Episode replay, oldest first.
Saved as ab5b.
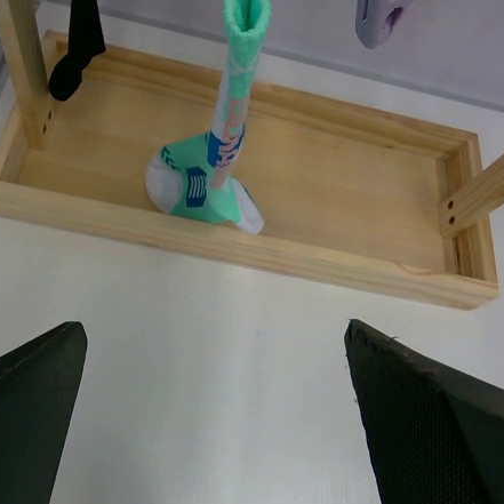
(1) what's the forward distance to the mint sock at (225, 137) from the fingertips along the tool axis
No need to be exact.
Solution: 5 inches
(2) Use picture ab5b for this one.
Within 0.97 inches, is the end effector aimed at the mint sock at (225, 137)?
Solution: Yes
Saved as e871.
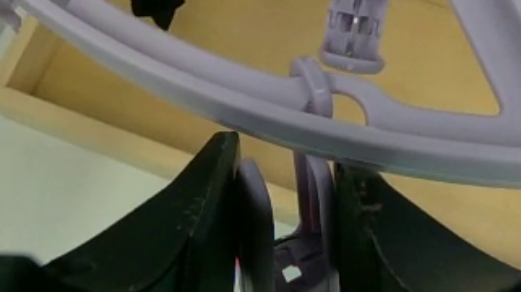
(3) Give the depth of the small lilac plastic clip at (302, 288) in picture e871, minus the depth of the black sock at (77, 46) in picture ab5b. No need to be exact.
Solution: -13 inches
